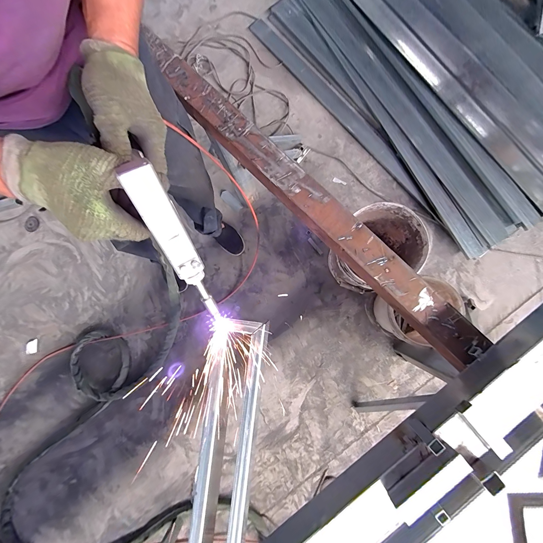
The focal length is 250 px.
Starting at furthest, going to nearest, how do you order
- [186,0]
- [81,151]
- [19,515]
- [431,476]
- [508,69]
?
1. [186,0]
2. [19,515]
3. [508,69]
4. [431,476]
5. [81,151]

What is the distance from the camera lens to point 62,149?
0.248 metres

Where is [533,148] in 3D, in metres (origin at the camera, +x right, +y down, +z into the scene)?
(1.155, -0.541, 1.121)

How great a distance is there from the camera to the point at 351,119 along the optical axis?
1303mm

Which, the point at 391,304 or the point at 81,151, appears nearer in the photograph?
the point at 81,151

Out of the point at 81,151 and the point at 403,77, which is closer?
the point at 81,151

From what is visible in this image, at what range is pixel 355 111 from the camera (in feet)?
4.297

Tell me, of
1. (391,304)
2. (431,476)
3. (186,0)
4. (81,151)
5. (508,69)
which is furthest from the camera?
(186,0)

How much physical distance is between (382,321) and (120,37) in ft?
3.949

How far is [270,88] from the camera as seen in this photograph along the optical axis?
1.356 metres

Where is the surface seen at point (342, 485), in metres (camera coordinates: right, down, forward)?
(0.137, 0.416, 0.494)

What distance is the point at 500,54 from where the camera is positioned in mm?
1054

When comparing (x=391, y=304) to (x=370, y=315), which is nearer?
(x=391, y=304)

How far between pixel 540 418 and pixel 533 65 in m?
1.329

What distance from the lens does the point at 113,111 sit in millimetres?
276

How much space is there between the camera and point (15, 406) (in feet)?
4.132

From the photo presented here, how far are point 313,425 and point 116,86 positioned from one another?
4.240 ft

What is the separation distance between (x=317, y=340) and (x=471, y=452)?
750 mm

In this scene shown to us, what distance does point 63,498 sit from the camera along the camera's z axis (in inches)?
45.80

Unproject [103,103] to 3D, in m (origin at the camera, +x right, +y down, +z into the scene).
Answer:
(-0.179, -0.179, 0.271)

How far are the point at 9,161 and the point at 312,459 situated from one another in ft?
4.441

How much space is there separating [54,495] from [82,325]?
76.6 cm

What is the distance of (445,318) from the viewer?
0.567m
